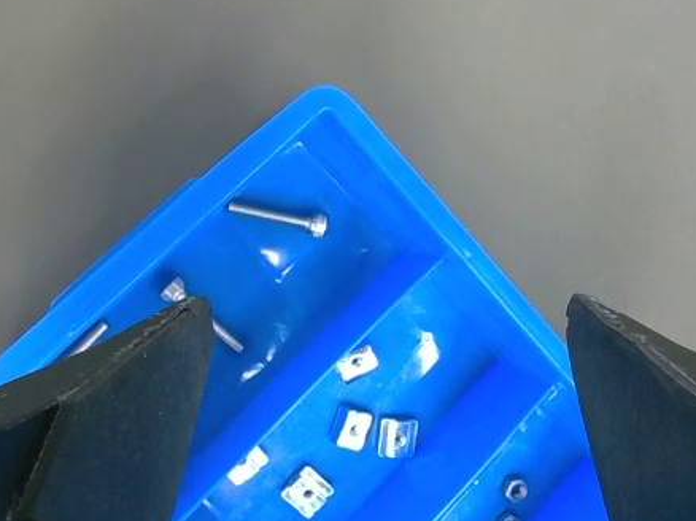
[INFO] the small silver nut at (514,488) left or right of hand: right
[INFO] lateral correction for the blue tray at (398,285): right by 0.5 centimeters
[INFO] TCP to the blue tray at (398,285) along tool axis: 8.4 centimeters
[INFO] the small silver nut at (514,488) approach depth from the fingertips: 3.2 centimeters
